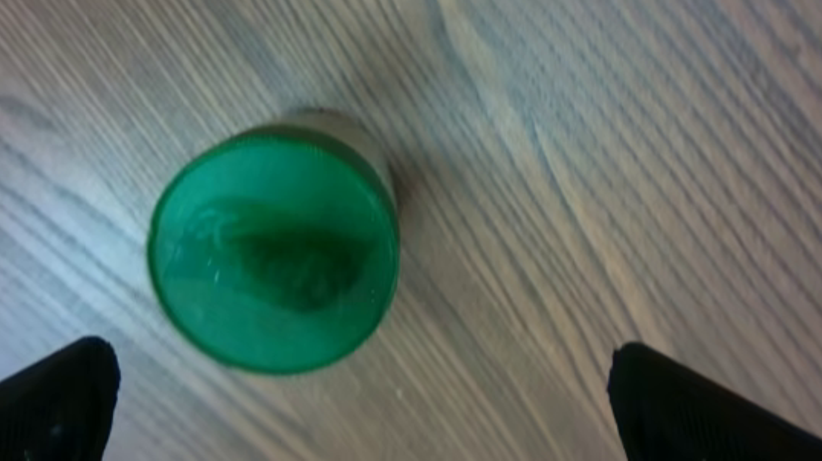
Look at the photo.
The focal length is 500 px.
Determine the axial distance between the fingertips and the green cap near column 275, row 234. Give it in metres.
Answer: Roughly 0.035 m
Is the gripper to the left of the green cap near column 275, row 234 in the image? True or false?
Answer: False
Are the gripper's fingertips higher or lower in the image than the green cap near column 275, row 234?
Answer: Lower
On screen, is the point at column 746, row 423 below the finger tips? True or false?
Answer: True
